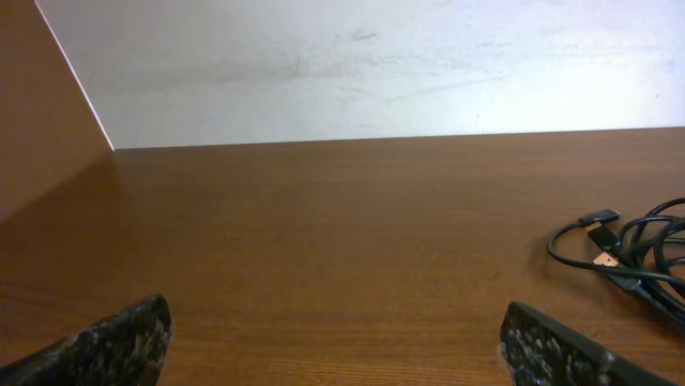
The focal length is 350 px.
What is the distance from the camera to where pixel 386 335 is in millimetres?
285

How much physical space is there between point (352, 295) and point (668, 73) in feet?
1.941

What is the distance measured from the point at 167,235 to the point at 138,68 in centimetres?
35.8

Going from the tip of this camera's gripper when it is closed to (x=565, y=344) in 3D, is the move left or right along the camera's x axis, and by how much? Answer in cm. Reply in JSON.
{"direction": "right", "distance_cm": 4.6}

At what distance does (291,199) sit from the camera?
0.481m

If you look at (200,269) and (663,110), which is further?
(663,110)

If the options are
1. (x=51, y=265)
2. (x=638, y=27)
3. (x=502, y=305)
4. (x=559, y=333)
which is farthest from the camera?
(x=638, y=27)

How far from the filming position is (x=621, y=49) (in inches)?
20.17

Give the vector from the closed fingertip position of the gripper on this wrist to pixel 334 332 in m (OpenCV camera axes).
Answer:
(-0.007, 0.083, 0.197)

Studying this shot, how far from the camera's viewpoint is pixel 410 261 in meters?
0.357

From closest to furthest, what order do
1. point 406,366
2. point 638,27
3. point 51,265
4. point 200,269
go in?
point 406,366, point 200,269, point 51,265, point 638,27

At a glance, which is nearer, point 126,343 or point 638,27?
point 126,343

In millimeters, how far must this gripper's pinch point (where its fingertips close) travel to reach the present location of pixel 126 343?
51

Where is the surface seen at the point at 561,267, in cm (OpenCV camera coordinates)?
(20.8, 7.0, 32.9)

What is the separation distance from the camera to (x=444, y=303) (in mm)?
306

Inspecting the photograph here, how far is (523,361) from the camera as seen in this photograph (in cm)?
8.5

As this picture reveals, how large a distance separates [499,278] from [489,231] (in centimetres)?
7.3

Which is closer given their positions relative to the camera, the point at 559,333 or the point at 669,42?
the point at 559,333

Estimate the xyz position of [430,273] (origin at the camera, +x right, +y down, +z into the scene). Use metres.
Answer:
(0.085, 0.078, 0.338)

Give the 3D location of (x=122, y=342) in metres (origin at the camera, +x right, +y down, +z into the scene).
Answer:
(-0.048, 0.032, 0.074)

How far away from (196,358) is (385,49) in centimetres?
48.9

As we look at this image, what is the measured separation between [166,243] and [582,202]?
1.656 feet

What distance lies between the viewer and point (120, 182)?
0.580 meters

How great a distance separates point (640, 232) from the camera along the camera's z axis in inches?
13.65

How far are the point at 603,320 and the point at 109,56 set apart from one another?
784 millimetres

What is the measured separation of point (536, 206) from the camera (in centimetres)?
41.6

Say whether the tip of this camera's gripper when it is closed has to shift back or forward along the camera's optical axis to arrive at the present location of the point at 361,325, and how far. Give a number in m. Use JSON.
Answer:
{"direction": "forward", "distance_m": 0.201}
